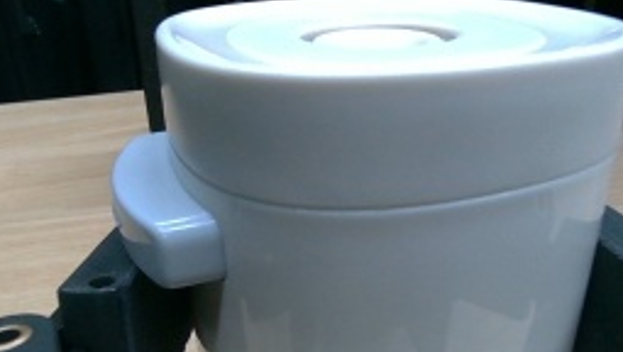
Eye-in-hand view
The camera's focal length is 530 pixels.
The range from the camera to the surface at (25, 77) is 4.5 ft.
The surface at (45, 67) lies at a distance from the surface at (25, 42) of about 0.6 ft.
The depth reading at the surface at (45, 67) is 5.1 ft.
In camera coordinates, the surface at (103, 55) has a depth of 6.3 ft.
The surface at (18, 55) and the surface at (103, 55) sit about 2.1 ft from each other.
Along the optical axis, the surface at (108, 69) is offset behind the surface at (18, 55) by 2.1 ft.
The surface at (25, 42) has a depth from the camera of 4.5 ft.
